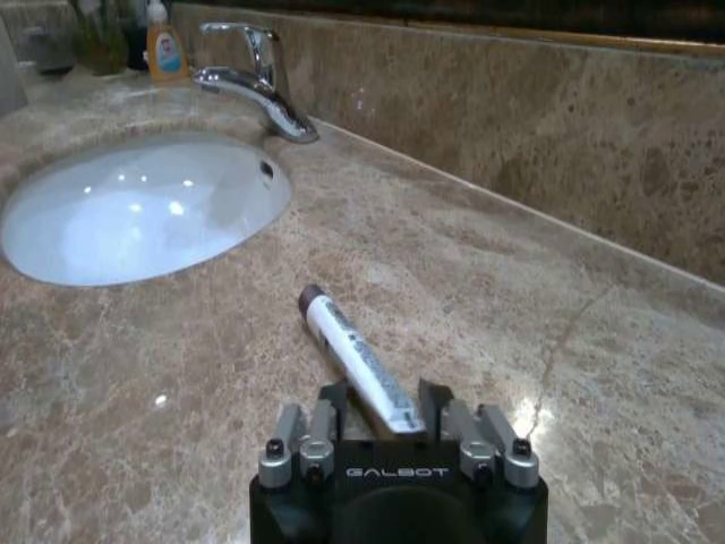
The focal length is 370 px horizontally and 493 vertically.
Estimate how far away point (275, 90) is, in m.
0.57
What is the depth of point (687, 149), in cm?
28.8
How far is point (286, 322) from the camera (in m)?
0.28
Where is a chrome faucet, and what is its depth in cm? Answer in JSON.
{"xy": [265, 85], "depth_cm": 56.1}
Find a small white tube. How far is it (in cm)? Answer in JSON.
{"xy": [376, 385], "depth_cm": 21.7}
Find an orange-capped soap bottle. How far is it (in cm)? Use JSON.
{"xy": [167, 59], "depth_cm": 91.6}
